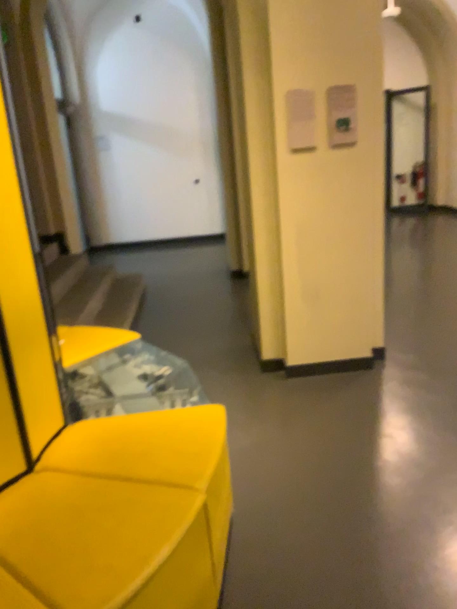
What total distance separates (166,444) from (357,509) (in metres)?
0.87

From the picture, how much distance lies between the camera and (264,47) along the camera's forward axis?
2.85 m

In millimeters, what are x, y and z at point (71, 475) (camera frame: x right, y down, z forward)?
(-472, 538, 1554)

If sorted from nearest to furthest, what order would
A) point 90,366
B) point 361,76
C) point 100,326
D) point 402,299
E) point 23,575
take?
point 23,575
point 90,366
point 361,76
point 100,326
point 402,299

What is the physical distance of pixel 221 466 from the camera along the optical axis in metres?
1.57

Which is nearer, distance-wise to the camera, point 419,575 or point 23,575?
point 23,575

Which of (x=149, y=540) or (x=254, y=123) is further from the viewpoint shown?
(x=254, y=123)

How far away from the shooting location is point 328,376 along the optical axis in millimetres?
3219

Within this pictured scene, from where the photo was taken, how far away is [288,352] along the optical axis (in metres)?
3.31

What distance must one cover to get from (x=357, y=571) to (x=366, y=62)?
246 cm

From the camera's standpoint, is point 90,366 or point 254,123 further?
point 254,123

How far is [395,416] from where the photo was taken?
2686 mm

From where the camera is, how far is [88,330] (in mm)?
2846

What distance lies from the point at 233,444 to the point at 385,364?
1282 millimetres

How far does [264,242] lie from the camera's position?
3.21 m

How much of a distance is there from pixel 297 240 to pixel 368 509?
157 cm

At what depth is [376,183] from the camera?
2.98 m

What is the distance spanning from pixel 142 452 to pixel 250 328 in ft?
8.34

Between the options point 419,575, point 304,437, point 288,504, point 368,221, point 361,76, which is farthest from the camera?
point 368,221

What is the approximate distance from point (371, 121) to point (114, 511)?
7.97 ft

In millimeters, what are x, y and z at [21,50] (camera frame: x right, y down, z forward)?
(-712, -857, 1776)

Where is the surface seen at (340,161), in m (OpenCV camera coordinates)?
(0.64, -0.77, 2.92)

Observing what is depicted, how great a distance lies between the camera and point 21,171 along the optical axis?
65.9 inches
